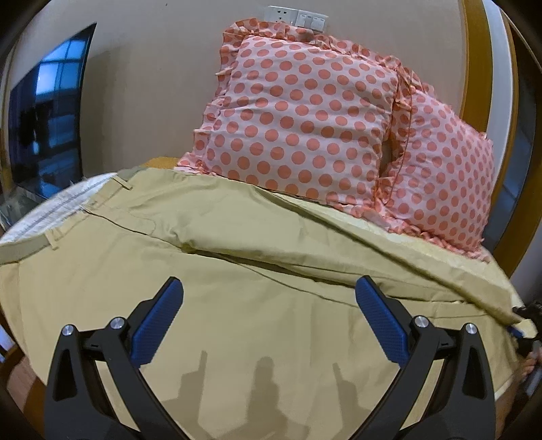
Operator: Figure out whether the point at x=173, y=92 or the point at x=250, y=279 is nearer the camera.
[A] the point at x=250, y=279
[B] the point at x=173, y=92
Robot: A
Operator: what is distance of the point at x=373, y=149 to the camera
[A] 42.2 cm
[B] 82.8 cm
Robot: A
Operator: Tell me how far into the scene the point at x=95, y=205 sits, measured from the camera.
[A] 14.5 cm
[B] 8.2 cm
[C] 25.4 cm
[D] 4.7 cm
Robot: C
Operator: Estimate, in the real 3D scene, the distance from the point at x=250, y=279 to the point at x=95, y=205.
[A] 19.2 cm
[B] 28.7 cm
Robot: B
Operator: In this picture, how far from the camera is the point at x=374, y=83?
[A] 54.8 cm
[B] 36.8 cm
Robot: B
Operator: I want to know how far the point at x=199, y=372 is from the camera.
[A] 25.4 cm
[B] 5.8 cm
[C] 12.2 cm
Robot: C
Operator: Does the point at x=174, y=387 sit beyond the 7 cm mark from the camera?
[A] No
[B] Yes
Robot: B
